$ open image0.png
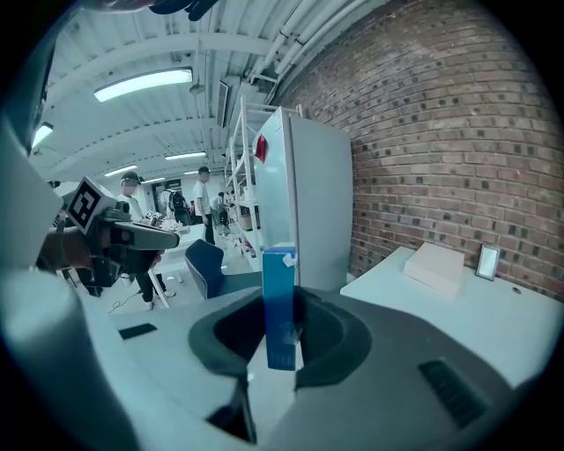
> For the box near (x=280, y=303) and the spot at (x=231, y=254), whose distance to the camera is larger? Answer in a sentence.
As for the box near (x=280, y=303) and the spot at (x=231, y=254), the farther away is the spot at (x=231, y=254).
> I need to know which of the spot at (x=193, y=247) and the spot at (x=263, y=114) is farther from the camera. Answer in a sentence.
Between the spot at (x=193, y=247) and the spot at (x=263, y=114), the more distant from the lens is the spot at (x=263, y=114).
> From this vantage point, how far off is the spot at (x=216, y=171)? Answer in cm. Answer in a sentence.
The camera sees the spot at (x=216, y=171) at a depth of 366.7 centimeters.
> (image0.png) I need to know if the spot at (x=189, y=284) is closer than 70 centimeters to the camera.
no
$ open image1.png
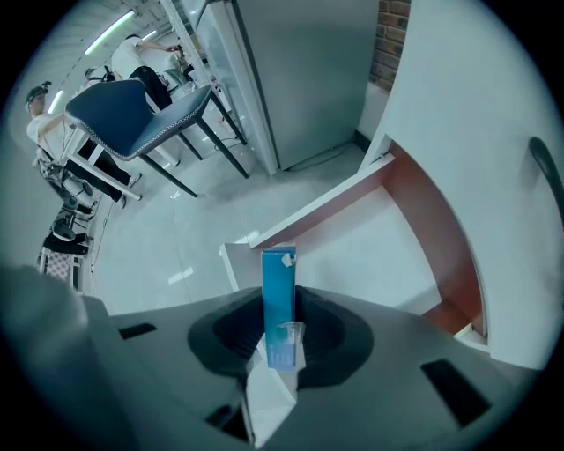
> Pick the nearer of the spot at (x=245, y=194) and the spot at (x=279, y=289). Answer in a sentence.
For the spot at (x=245, y=194) versus the spot at (x=279, y=289), closer to the camera is the spot at (x=279, y=289).
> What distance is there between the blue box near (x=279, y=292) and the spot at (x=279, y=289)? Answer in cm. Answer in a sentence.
The distance separating the blue box near (x=279, y=292) and the spot at (x=279, y=289) is roughly 0.2 centimeters.
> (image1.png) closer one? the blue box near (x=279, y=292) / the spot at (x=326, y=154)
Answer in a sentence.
The nearer to the camera, of the blue box near (x=279, y=292) and the spot at (x=326, y=154), is the blue box near (x=279, y=292).
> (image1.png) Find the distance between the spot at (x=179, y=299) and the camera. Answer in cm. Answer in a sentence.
The depth at the spot at (x=179, y=299) is 53.9 centimeters.
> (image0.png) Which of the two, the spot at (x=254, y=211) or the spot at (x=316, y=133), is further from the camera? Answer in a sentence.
Of the spot at (x=254, y=211) and the spot at (x=316, y=133), the camera is farther from the spot at (x=254, y=211).
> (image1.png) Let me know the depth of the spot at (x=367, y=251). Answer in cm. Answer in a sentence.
The spot at (x=367, y=251) is at a depth of 23.1 centimeters.
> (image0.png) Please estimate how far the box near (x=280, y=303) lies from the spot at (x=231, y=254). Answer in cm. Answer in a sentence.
The spot at (x=231, y=254) lies at a distance from the box near (x=280, y=303) of about 249.9 centimeters.
